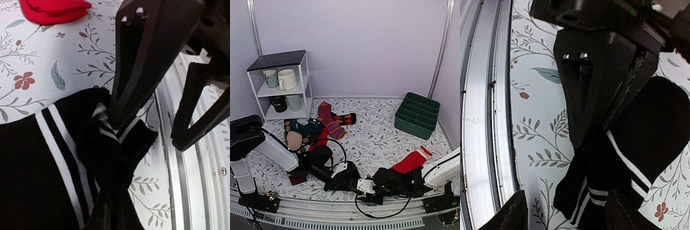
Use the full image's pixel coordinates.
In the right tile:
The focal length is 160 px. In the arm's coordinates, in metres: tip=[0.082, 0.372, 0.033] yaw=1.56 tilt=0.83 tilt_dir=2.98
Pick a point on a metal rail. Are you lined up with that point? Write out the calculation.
Metal rail: pixel (473, 120)
Going straight down, the gripper lands at: (565, 196)
Offset right in the picture: about -0.075 m
Offset up in the picture: about 0.056 m
Picture right, in the arm's axes = (cos(yaw), sin(yaw)) = (cos(1.56), sin(1.56)) = (0.011, 1.000)
Picture up, in the arm's axes = (-sin(yaw), cos(yaw)) = (-1.000, 0.011)
Move = offset right * picture right + offset up * picture up = -0.075 * (0.011, 1.000) + 0.056 * (-1.000, 0.011) = (-0.057, -0.074) m
Target = tip + move = (0.082, 0.372) + (-0.057, -0.074) = (0.025, 0.298) m
Distance to move = sqrt((-0.057)^2 + (-0.074)^2) = 0.093 m
Lined up (within 0.02 m)? 0.093 >= 0.02, so no
